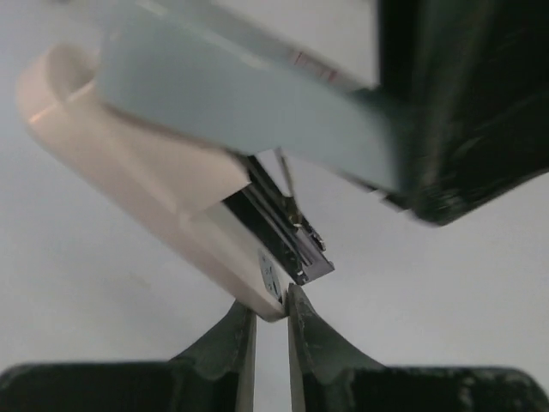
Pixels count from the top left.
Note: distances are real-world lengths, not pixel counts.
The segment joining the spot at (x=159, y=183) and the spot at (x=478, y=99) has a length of 7 cm.
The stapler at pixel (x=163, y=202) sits 8 cm from the camera.
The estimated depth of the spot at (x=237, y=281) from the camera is 10 cm.
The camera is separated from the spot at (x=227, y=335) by 9 cm.
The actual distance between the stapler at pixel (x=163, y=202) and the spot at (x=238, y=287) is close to 4 cm.
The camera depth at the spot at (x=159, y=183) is 8 cm.
